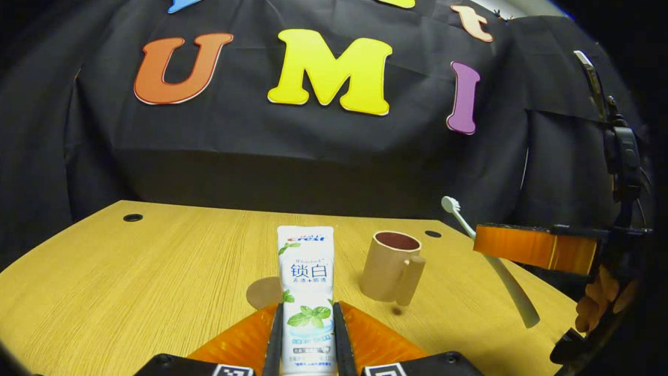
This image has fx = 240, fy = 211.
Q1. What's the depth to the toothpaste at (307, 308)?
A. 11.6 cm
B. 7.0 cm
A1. A.

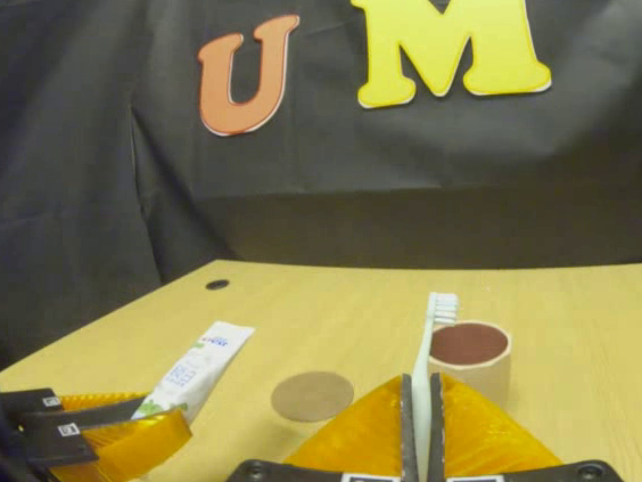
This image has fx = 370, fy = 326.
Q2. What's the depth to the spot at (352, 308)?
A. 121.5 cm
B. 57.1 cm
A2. B.

